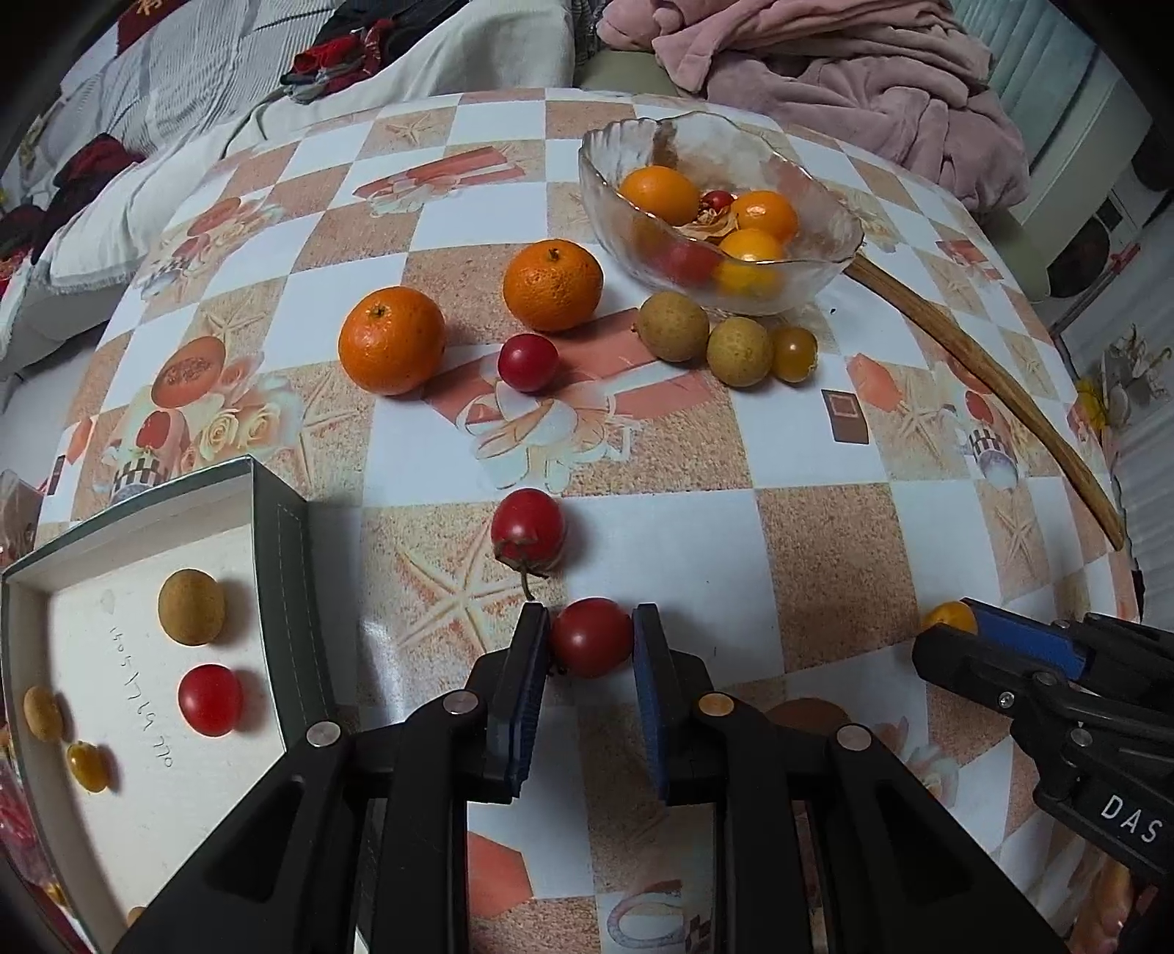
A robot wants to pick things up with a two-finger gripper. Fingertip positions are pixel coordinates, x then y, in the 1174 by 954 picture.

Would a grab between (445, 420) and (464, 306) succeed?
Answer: No

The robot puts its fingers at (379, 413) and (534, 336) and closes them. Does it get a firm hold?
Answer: No

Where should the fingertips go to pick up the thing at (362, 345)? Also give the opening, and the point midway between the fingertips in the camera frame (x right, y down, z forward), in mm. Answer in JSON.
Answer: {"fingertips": [[327, 396], [476, 325]], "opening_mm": 61, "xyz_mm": [-69, -52, 148]}

